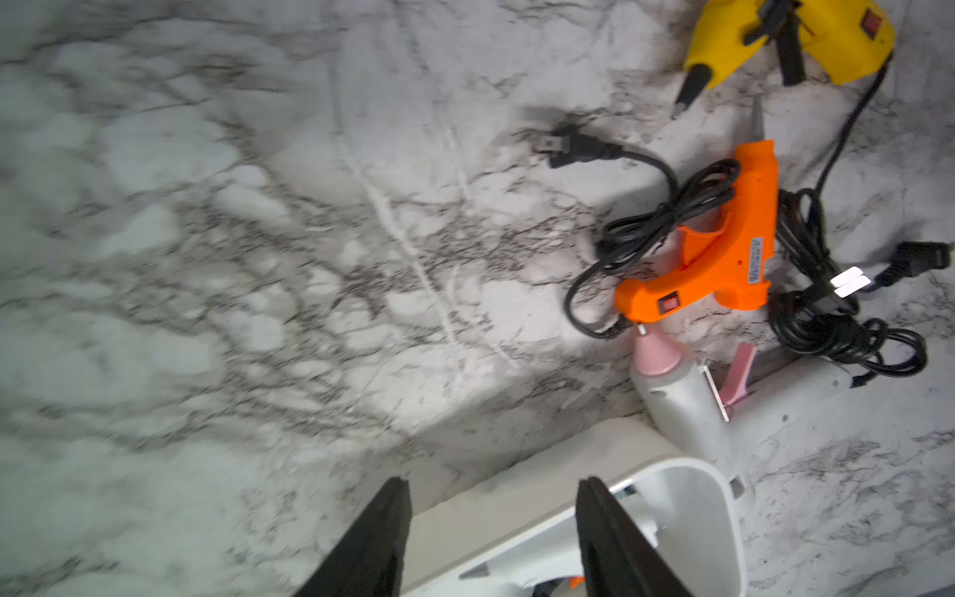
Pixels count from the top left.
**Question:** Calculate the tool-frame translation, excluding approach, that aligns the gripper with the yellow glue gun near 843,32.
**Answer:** right: 20.5 centimeters / up: 13.3 centimeters

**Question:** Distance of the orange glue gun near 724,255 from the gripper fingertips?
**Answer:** 20.1 centimeters

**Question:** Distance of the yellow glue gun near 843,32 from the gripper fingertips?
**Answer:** 30.1 centimeters

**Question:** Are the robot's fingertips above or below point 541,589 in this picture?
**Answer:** above

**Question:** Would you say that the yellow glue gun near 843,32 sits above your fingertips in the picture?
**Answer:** yes

